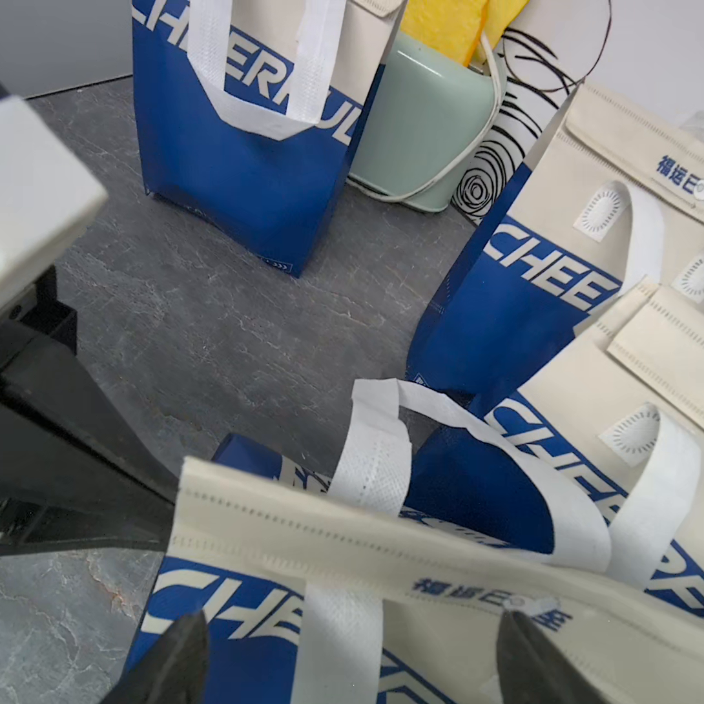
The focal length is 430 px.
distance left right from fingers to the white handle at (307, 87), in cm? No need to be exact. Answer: left by 3
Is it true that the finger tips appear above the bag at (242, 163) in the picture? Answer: no
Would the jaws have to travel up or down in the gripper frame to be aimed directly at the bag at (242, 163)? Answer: up
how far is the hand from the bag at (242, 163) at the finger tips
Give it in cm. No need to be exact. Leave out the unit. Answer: 38
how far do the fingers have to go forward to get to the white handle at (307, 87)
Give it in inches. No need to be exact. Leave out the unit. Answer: 11
